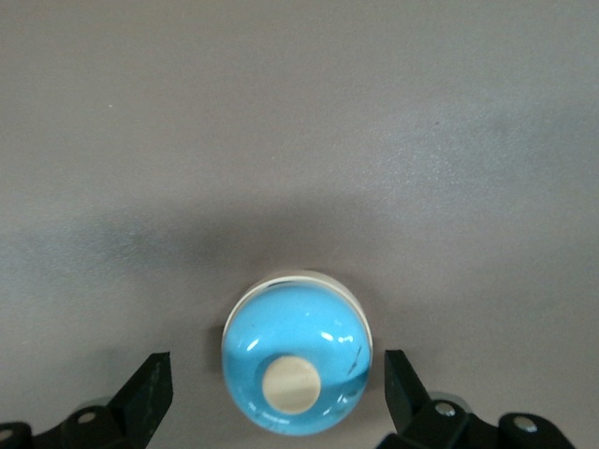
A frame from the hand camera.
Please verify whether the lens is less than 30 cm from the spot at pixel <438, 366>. Yes
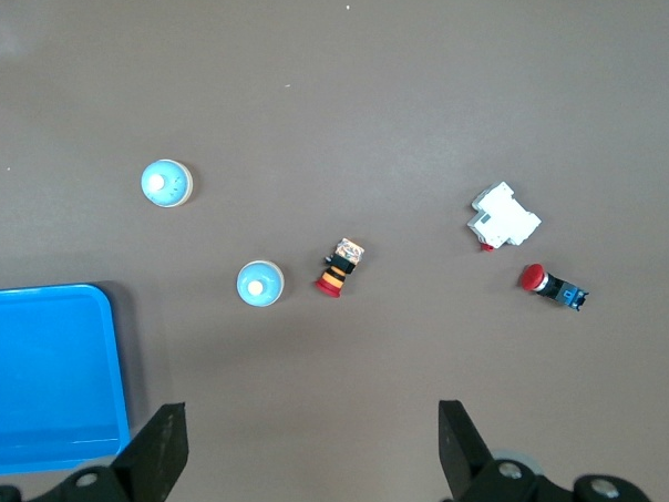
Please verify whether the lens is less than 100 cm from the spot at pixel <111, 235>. Yes
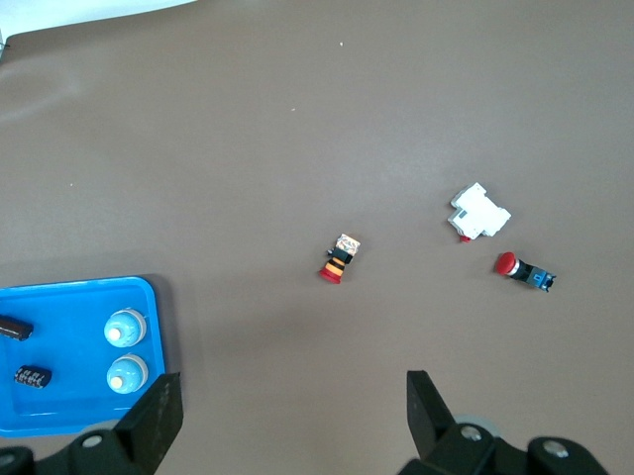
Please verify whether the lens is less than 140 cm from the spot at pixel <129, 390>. Yes
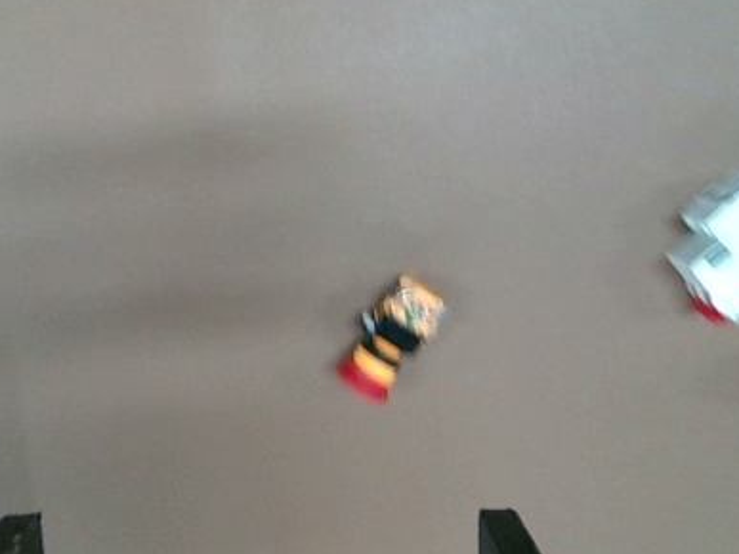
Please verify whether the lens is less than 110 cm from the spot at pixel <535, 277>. Yes
